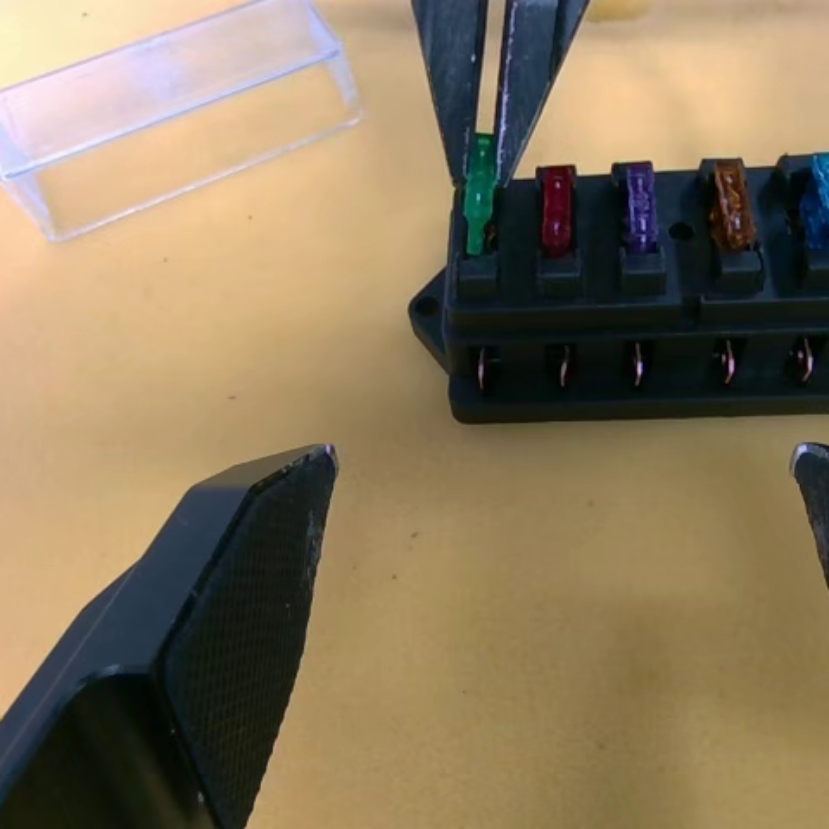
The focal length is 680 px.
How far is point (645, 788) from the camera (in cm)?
10.7
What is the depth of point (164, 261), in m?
0.171
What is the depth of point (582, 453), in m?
0.139
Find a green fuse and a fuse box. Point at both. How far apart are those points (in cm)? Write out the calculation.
Green fuse: at (482, 204), depth ≈ 12.7 cm
Fuse box: at (681, 327), depth ≈ 13.0 cm
Difference in the image plane ≈ 4.4 cm
Depth difference = 13.0 - 12.7 = 0.3 cm
Distance = √(difference in the image plane² + depth difference²) = √(4.4² + 0.3²) = 4.4 cm
